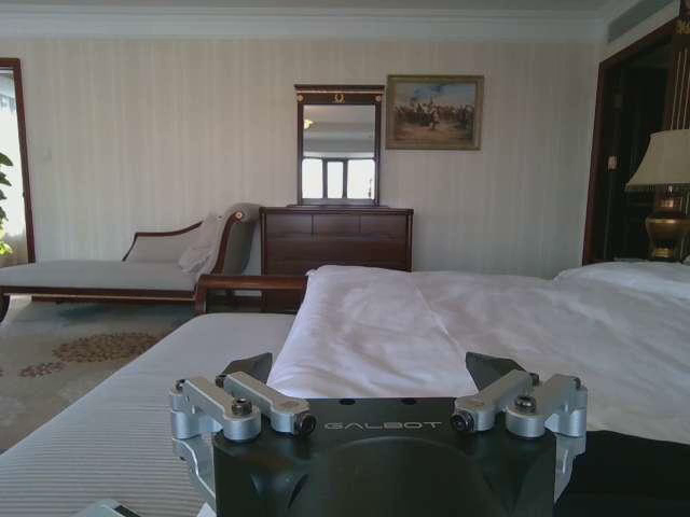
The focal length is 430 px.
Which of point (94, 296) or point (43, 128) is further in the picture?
point (43, 128)

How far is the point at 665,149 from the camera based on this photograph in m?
2.280

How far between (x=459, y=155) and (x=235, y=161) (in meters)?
1.917

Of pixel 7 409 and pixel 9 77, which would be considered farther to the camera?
pixel 9 77

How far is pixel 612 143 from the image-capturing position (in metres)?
3.436

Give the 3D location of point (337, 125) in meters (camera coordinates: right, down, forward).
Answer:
(-0.082, -1.170, 3.563)

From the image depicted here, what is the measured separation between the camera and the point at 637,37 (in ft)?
9.946

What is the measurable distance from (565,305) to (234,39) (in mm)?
3470

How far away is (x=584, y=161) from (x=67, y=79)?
445.5cm

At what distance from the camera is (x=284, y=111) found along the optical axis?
3591mm

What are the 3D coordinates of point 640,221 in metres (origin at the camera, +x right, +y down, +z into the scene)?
(2.386, -0.355, 3.441)

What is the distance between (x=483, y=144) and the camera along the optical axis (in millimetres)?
3604

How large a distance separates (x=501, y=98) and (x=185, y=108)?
267.1 centimetres

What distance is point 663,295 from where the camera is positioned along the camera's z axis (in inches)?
50.65

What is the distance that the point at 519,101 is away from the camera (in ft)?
11.668

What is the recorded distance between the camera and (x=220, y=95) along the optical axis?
11.751 feet

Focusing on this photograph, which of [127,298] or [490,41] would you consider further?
[490,41]
